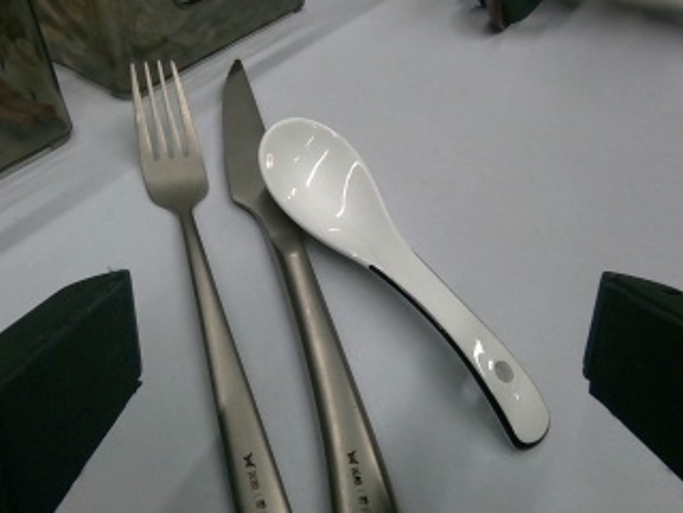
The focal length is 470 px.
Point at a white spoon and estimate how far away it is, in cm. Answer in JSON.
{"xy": [319, 178], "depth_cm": 16.9}
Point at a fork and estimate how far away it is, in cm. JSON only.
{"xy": [173, 169], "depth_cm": 18.2}
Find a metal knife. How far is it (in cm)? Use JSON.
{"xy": [359, 482], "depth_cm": 11.6}
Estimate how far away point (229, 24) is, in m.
0.241
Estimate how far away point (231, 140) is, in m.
0.195
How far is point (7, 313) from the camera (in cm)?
13.9
